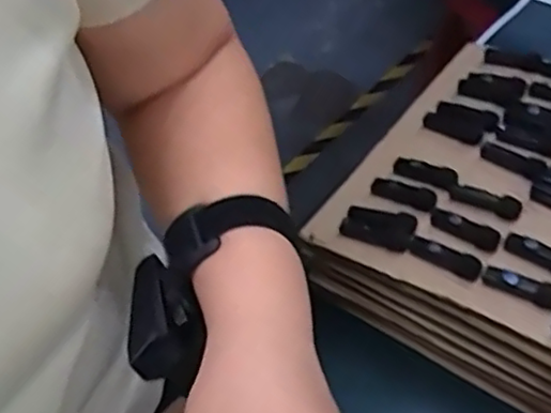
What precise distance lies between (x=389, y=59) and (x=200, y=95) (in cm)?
188.5

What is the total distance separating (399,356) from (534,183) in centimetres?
21.4

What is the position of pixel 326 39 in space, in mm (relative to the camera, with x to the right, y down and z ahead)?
(173, -561, 2326)

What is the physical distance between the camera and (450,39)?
2.041 metres

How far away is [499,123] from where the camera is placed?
694 mm

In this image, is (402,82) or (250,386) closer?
(250,386)

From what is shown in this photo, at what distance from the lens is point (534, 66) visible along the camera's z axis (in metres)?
0.746

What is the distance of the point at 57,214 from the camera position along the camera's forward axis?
28.2 centimetres

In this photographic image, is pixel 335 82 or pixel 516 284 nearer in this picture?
pixel 516 284

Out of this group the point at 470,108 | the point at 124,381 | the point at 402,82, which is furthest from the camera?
the point at 402,82

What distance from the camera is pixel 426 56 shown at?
79.77 inches

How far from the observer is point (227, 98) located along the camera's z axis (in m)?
0.405

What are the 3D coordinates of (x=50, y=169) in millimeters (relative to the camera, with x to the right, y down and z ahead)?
(-87, -14, 274)

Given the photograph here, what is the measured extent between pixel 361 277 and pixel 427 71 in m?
1.451

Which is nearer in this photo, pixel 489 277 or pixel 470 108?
pixel 489 277

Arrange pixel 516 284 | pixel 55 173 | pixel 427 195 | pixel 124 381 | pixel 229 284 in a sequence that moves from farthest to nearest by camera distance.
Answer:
pixel 427 195
pixel 516 284
pixel 124 381
pixel 229 284
pixel 55 173

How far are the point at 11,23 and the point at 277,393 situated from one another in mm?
174

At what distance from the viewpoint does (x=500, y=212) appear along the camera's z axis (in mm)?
623

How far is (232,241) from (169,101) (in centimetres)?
10.6

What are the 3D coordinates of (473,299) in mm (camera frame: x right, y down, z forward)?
(164, 77, 566)

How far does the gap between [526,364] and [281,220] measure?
31.8 centimetres

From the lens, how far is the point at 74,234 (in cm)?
29.5

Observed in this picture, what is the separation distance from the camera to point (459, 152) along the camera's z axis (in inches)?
26.67
